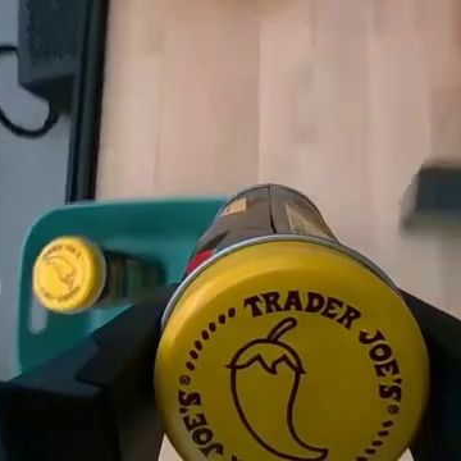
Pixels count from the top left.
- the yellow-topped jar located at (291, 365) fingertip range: 4.1 centimetres.
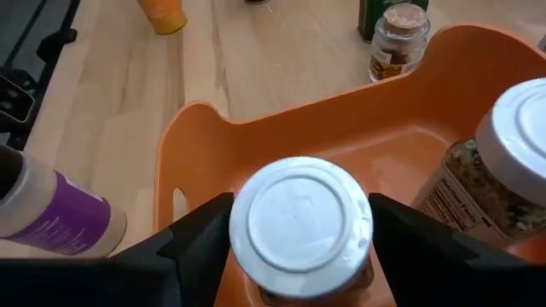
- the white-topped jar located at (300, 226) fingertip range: 3.0 centimetres.
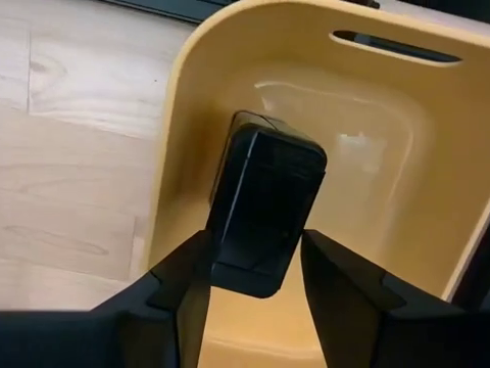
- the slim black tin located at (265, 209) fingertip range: 1.2 centimetres.
